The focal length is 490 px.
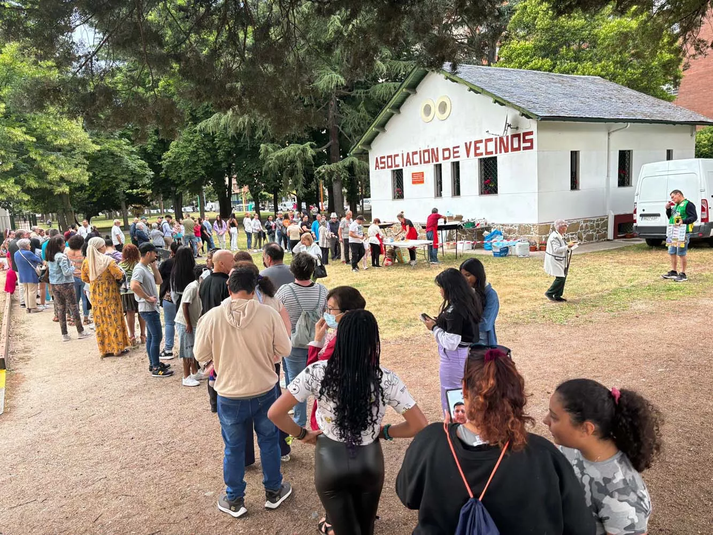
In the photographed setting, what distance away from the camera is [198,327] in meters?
3.49

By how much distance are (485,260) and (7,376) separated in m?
12.4

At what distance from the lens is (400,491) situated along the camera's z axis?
1968 millimetres

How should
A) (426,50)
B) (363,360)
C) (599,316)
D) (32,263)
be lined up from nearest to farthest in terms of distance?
(363,360)
(426,50)
(599,316)
(32,263)

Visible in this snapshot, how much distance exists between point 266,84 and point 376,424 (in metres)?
4.55

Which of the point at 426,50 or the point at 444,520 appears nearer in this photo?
the point at 444,520

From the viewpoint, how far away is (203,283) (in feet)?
15.5

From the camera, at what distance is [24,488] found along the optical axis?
4.14 metres

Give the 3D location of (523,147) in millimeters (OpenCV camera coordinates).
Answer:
(5569, -3989, 16469)

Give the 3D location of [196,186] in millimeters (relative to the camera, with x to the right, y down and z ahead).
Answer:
(-11869, -6014, 36625)

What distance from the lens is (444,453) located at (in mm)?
1812

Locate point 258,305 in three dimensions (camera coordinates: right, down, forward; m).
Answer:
(-0.69, 0.27, 3.47)

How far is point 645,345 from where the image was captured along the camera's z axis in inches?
261

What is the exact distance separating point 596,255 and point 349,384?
1428cm

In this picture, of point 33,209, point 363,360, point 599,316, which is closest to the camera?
point 363,360

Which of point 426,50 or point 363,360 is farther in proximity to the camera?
point 426,50

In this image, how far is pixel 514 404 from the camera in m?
1.81

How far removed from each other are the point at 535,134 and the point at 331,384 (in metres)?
15.6

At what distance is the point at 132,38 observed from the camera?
5434 mm

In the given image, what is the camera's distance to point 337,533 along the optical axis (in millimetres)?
2549

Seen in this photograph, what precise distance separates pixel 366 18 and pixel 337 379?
484 cm

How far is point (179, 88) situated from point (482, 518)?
19.2ft
